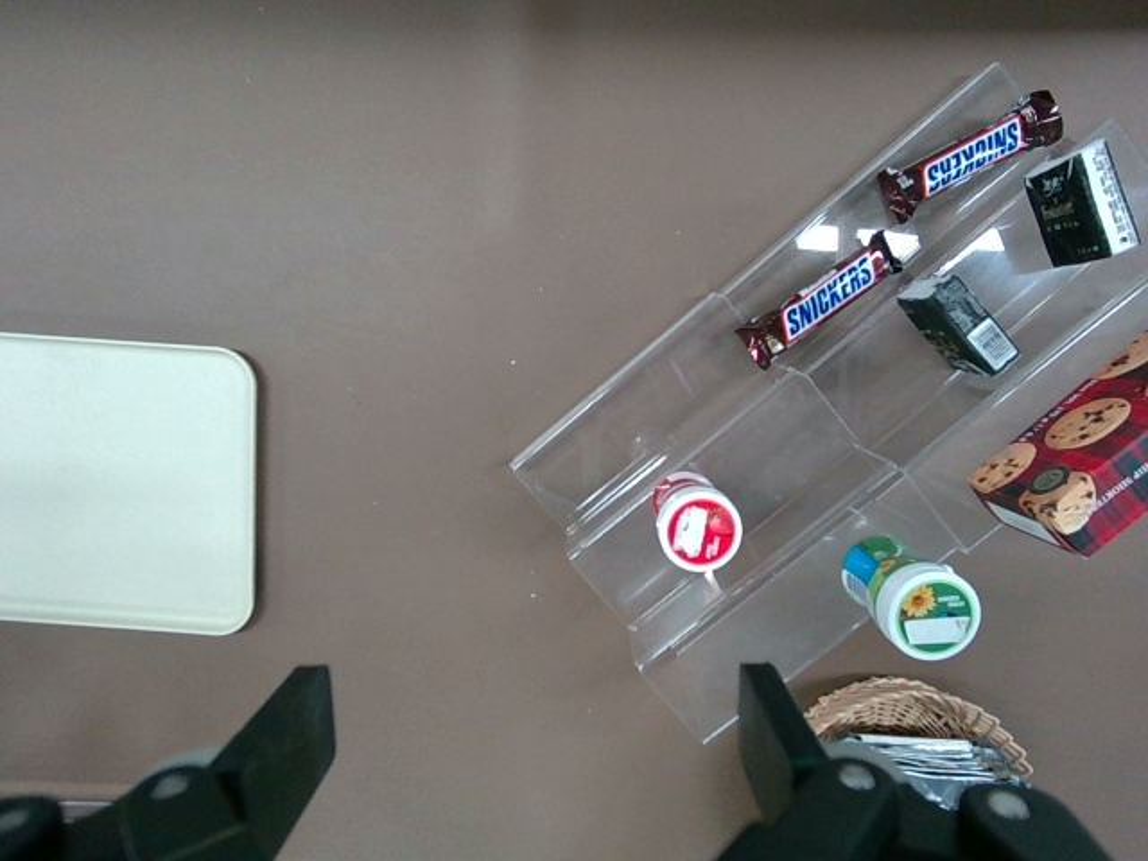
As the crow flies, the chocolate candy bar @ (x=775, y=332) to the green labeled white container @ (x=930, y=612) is nine inches.
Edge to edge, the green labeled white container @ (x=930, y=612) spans two inches.
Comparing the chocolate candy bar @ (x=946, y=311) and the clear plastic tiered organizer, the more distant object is the clear plastic tiered organizer.
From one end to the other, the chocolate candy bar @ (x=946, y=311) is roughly three inches.
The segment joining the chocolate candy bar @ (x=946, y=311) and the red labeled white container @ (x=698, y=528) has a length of nine inches.
